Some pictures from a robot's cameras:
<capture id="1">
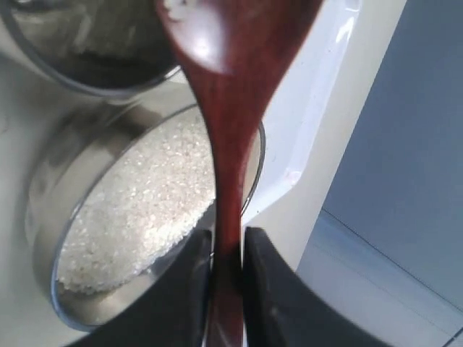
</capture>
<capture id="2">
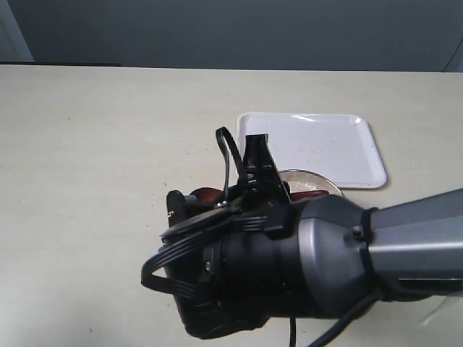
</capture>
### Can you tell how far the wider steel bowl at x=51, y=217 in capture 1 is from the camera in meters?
~0.134 m

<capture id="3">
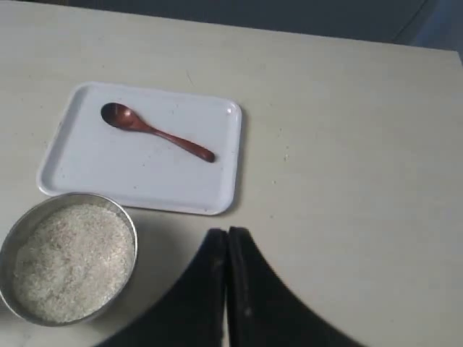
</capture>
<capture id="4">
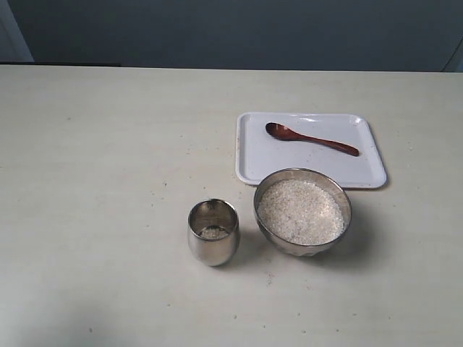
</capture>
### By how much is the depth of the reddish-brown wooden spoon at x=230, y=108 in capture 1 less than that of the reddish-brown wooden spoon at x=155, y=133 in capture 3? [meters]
0.425 m

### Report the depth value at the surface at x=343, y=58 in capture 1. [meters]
~0.415 m

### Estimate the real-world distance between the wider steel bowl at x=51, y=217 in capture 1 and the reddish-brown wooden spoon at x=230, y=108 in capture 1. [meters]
~0.086 m

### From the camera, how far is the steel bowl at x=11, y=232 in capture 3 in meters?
~0.374 m

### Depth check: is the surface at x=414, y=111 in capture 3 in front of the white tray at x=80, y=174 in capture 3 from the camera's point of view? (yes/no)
no

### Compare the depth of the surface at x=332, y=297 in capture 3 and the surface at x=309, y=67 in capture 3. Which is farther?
the surface at x=309, y=67 in capture 3

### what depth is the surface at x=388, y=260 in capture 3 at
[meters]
~0.454 m

